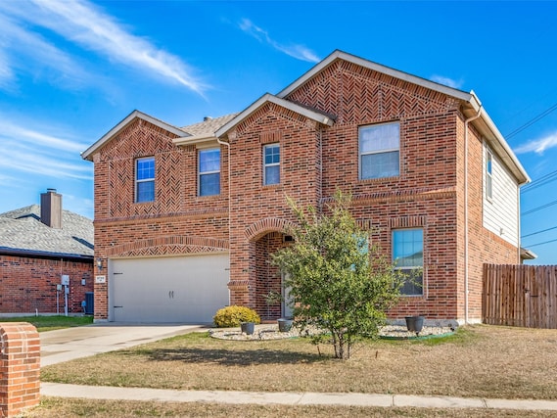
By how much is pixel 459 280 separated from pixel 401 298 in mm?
1571

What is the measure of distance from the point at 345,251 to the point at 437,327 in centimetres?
534

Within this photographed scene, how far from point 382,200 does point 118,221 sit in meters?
9.54

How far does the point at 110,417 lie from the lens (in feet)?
26.7

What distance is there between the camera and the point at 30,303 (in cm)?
2590

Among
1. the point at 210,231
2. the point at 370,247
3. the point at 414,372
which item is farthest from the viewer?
the point at 210,231

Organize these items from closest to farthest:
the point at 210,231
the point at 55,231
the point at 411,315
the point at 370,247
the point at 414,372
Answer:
the point at 414,372 → the point at 370,247 → the point at 411,315 → the point at 210,231 → the point at 55,231

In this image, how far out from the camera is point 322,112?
18915 millimetres

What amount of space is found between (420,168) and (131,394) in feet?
34.6

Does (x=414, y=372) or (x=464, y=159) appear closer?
(x=414, y=372)

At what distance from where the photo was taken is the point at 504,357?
39.3 feet

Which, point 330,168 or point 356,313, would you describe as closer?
point 356,313

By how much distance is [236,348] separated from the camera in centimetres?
1368

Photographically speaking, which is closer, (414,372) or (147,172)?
(414,372)

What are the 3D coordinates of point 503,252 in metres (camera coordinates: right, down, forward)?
(8.02, 1.53, 22.80)

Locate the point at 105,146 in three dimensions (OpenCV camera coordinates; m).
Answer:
(-6.14, -2.22, 22.77)

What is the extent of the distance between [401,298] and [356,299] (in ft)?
17.9

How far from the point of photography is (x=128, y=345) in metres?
15.1

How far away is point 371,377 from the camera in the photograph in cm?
1023

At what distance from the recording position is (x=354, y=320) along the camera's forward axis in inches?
467

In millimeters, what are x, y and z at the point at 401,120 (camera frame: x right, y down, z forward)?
(3391, -2422, 17623)

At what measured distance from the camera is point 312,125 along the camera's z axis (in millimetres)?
18464

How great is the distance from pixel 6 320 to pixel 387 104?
15.7 m
